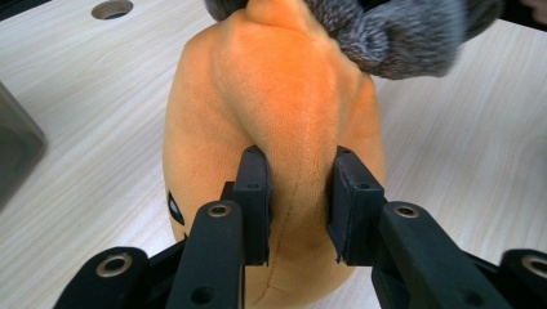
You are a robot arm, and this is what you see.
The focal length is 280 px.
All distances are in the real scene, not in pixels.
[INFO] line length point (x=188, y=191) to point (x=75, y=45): 29 cm
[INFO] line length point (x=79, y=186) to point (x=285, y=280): 18 cm
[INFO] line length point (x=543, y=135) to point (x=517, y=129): 2 cm
